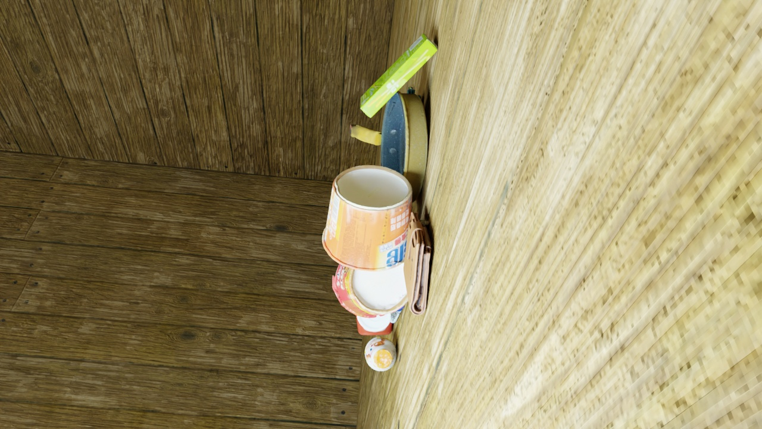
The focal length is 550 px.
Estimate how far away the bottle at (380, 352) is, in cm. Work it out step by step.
Opposite edges: (380, 336), (380, 371)
Real size ≈ 6.8 cm
Size in the image = 371 - 336 = 35 px
Distance from the camera = focal length × real size / size in the image = 550 × 6.8 / 35 = 106.9 cm
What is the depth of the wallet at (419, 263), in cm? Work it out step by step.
Opposite edges: (418, 219), (412, 313)
Real size ≈ 13.4 cm
Size in the image = √((418 - 412)² + (313 - 219)²) = 94 px
Distance from the camera = focal length × real size / size in the image = 550 × 13.4 / 94 = 78.4 cm
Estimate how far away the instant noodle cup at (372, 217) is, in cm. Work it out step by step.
Opposite edges: (367, 165), (367, 269)
Real size ≈ 16.3 cm
Size in the image = 269 - 165 = 104 px
Distance from the camera = focal length × real size / size in the image = 550 × 16.3 / 104 = 86.2 cm
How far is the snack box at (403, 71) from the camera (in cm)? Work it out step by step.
Opposite edges: (431, 40), (362, 111)
Real size ≈ 16.7 cm
Size in the image = √((431 - 362)² + (111 - 40)²) = 99 px
Distance from the camera = focal length × real size / size in the image = 550 × 16.7 / 99 = 92.8 cm
